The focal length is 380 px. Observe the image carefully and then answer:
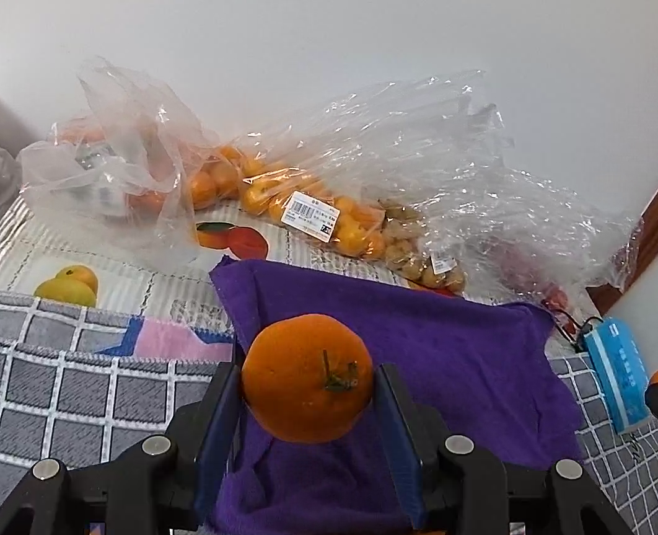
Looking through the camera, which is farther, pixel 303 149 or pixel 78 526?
pixel 303 149

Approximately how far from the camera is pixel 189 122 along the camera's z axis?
297mm

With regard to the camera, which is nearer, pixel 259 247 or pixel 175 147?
pixel 175 147

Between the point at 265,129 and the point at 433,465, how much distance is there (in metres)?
0.387

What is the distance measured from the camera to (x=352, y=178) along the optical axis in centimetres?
40.2

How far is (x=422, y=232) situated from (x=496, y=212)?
0.294ft

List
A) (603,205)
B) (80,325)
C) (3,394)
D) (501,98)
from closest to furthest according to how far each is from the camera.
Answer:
(3,394)
(80,325)
(501,98)
(603,205)

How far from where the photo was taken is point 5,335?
0.200 metres

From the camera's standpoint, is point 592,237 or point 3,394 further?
point 592,237

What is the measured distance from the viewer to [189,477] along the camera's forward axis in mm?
65

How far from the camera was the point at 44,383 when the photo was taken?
199mm

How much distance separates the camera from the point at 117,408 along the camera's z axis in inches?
8.33

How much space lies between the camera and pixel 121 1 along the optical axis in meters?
0.292

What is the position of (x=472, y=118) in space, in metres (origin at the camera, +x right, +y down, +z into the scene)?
(0.180, -0.186, 0.427)

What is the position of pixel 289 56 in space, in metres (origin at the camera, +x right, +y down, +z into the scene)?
(-0.040, -0.229, 0.368)

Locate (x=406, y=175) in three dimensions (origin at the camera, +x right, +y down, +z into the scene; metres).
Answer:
(0.087, -0.102, 0.413)

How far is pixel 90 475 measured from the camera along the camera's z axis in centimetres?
6.2

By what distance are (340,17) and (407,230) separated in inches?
9.76

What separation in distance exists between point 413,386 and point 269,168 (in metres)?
0.264

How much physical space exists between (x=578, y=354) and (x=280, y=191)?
444 mm

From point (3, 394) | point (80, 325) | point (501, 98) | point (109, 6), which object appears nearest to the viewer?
point (3, 394)

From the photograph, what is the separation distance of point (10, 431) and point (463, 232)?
45.5 centimetres

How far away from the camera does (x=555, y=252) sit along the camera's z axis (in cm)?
38.3
